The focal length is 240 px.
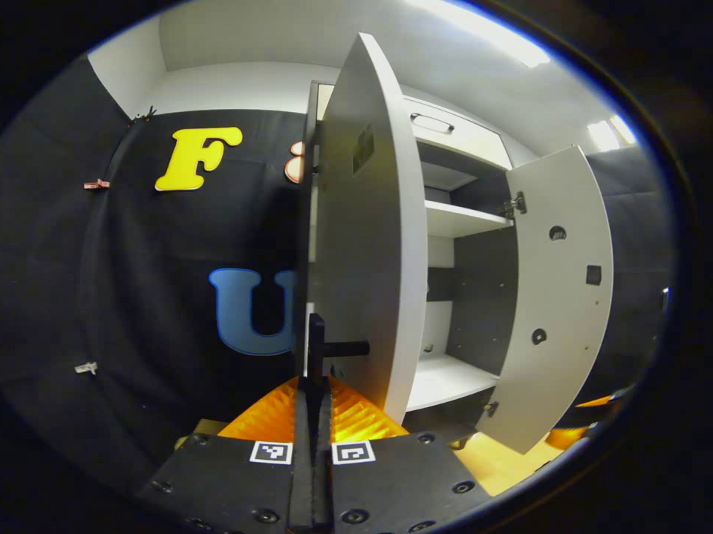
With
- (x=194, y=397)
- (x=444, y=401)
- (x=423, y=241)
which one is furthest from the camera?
(x=194, y=397)

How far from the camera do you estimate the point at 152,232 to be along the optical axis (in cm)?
52.7

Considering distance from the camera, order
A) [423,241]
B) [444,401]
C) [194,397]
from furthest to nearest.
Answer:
[194,397]
[444,401]
[423,241]

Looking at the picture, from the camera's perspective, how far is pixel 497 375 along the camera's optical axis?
0.502m

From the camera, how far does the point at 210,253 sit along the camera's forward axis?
61.0cm

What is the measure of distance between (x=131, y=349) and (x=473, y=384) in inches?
40.88

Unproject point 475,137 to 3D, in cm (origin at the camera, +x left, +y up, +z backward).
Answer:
(-32.7, 36.8, -47.0)

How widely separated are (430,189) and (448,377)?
2.168 feet

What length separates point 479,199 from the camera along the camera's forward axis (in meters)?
0.622

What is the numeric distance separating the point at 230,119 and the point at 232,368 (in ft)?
3.385

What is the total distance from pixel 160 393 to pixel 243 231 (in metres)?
0.736

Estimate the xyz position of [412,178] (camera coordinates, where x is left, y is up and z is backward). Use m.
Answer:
(-0.030, 0.050, -0.110)

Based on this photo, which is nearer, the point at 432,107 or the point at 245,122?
the point at 432,107

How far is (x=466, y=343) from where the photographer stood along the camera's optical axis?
66.8 centimetres

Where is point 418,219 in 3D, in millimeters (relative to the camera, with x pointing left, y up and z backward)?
(-30, 26, -110)

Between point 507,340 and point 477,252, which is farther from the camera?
point 477,252

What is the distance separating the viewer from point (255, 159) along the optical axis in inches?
26.69

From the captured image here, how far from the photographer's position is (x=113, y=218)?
1.449ft

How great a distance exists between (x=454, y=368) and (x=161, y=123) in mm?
1451

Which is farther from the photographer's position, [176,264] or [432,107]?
[176,264]

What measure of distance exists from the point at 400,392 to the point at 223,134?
95.5cm

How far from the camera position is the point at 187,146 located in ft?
1.899

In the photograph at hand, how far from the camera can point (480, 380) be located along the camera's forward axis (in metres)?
0.518
